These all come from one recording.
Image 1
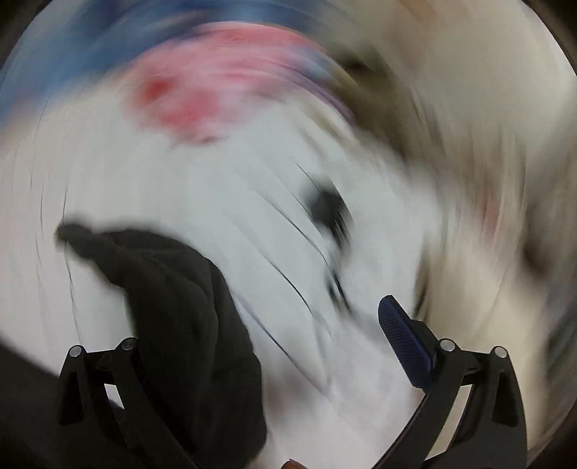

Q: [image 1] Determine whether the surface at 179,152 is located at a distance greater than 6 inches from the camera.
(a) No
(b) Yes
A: b
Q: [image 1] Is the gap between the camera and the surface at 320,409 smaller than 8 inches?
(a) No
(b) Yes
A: b
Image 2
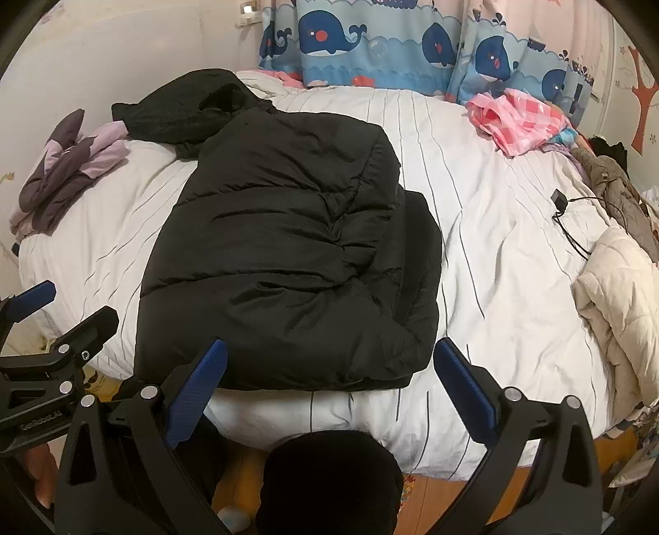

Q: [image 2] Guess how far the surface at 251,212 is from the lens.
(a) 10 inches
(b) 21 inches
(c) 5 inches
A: a
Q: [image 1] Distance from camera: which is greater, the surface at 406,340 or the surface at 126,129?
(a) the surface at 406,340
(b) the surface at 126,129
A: b
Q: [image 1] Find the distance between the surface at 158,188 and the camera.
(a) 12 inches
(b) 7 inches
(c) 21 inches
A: b
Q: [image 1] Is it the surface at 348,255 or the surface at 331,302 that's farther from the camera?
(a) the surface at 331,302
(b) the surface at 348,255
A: b
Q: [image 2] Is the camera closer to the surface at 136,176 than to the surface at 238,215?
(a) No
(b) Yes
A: a
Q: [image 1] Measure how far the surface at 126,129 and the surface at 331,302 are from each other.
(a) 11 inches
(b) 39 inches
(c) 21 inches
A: a
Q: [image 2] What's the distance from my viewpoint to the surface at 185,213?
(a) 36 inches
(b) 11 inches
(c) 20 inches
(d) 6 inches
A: b
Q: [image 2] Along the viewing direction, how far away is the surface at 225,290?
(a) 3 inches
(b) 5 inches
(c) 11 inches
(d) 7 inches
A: d
